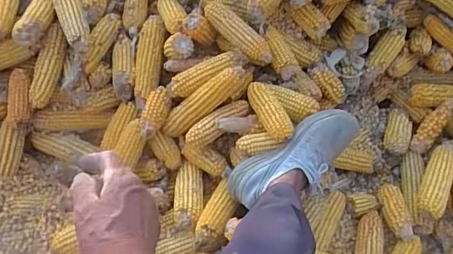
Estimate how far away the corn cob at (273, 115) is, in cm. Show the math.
Opposite edges: (251, 82), (287, 138)
Actual span ≈ 10.9 cm
Span in the image = √((287 - 251)² + (138 - 82)²) = 67 px
Focal length ≈ 460 px
Depth = focal length · actual span / span in the image = 460 · 10.9 / 67 = 74.8 cm
